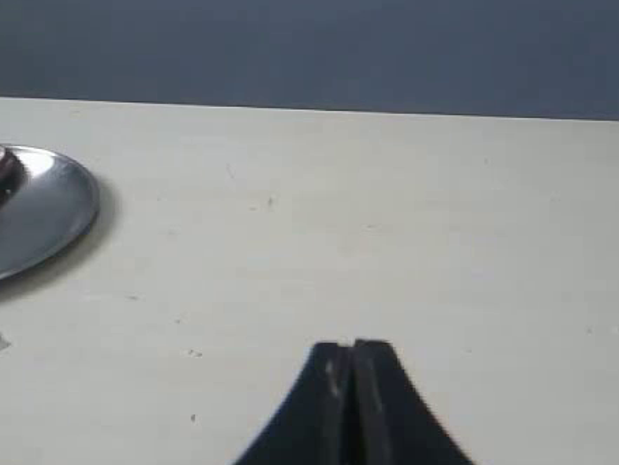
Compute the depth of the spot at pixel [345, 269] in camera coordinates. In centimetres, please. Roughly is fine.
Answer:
Depth: 48 centimeters.
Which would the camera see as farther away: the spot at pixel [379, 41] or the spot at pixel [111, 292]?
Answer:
The spot at pixel [379, 41], I'd say.
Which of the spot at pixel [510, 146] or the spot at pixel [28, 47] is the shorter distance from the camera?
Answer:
The spot at pixel [510, 146] is nearer the lens.
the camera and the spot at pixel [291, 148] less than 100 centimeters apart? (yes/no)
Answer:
yes
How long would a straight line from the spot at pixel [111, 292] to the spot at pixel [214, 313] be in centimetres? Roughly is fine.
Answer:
roughly 7 centimeters
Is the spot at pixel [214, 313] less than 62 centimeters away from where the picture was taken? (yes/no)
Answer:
yes
